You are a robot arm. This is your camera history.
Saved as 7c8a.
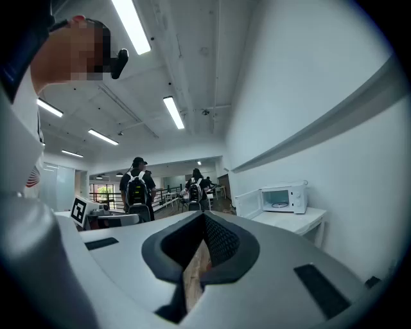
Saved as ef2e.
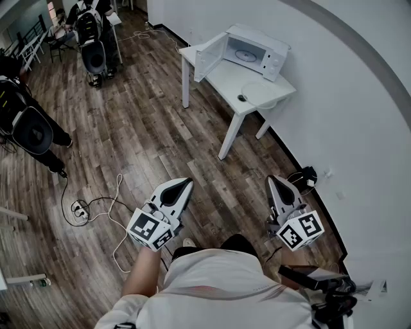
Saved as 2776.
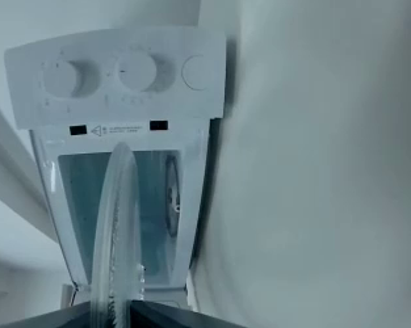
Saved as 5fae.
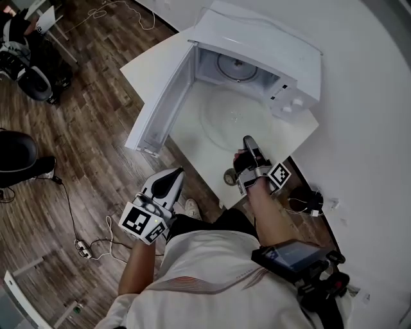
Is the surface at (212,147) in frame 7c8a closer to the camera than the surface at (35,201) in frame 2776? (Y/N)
N

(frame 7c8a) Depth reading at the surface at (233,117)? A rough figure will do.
~2.5 m

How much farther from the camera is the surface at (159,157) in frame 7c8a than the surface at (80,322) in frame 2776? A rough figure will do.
3.8 m

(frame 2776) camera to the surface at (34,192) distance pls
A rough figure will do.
~0.8 m

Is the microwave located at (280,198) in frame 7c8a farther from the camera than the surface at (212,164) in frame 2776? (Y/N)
Y

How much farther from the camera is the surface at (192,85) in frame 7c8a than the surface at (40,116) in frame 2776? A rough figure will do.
1.7 m

